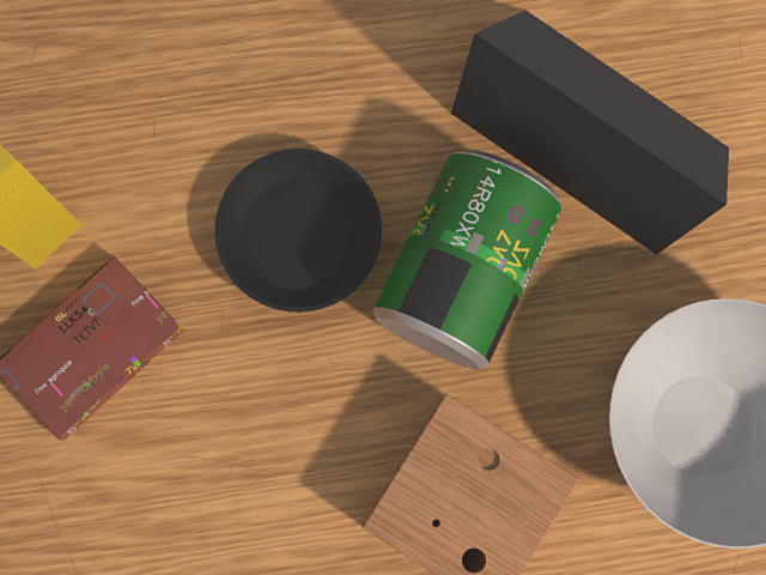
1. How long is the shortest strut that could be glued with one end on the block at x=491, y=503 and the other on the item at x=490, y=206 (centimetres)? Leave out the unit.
2.2
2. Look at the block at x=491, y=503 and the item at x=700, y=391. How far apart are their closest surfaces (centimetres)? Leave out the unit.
2.4
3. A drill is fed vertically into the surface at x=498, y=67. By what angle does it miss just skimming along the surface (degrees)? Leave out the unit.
0
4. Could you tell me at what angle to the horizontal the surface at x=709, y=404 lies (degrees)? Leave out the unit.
0
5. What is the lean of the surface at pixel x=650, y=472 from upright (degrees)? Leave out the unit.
42
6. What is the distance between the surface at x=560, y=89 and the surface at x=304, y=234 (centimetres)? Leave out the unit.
19.3
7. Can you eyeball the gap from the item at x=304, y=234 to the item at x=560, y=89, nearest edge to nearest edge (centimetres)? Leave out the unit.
7.3
